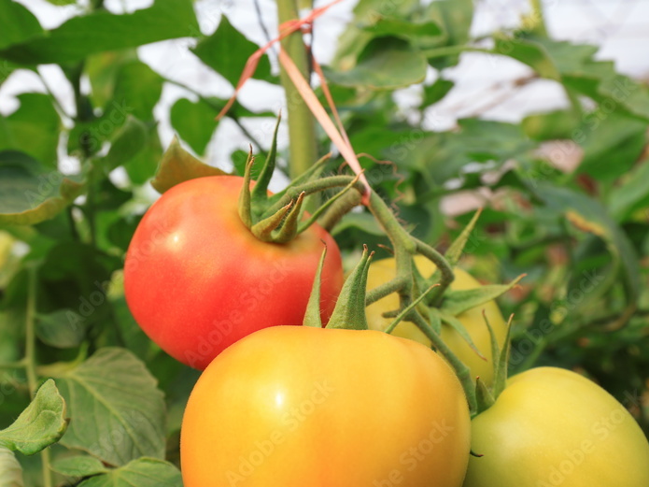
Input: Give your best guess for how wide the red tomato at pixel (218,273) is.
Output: 68 mm
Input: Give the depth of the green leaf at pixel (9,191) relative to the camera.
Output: 299 mm
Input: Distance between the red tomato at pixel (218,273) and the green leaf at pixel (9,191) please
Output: 100 mm
